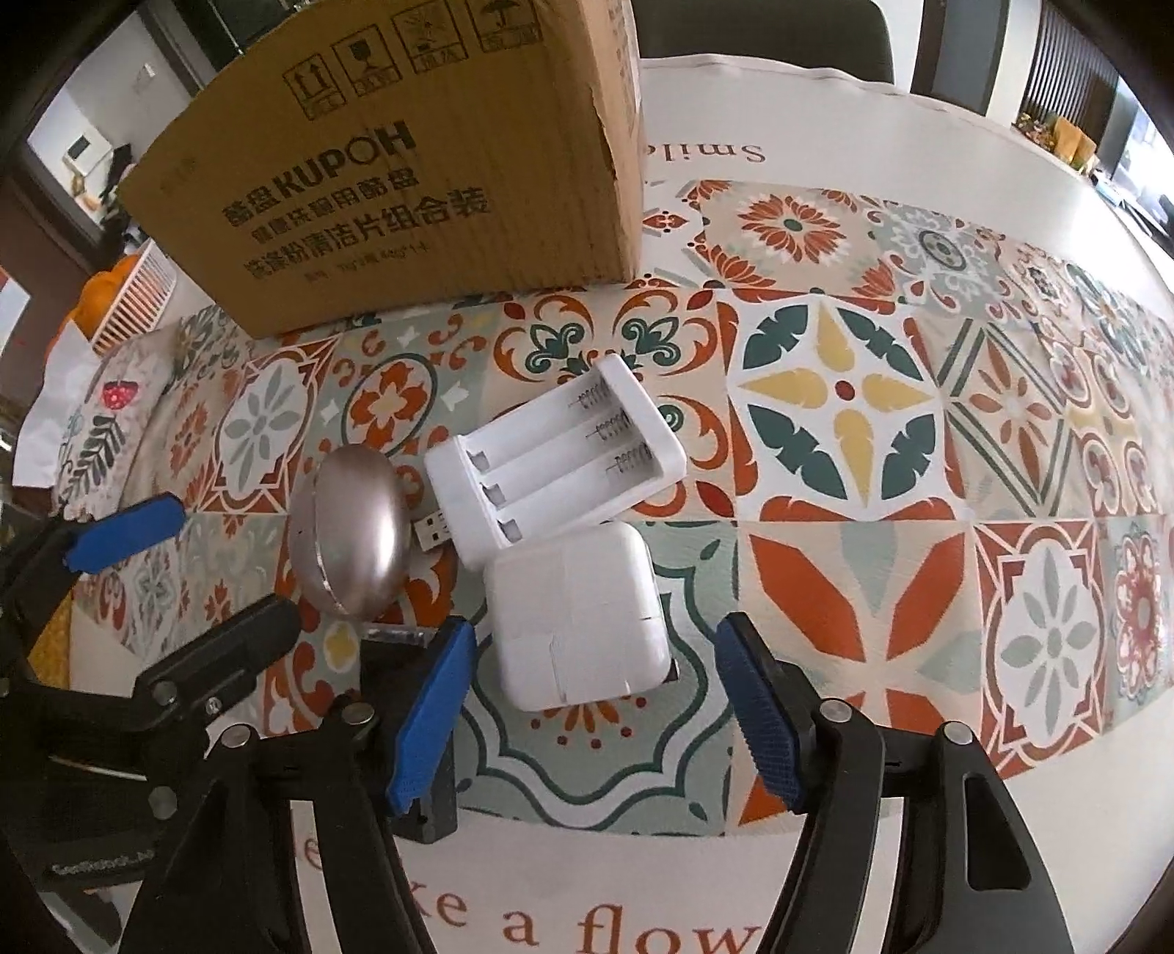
> How broad is the white square power adapter near (577, 617), in m? Answer in JSON.
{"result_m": 0.043}
> Checking: how far is the white battery holder near (588, 448) from my camera right now, in m? Answer in JSON.
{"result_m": 0.144}
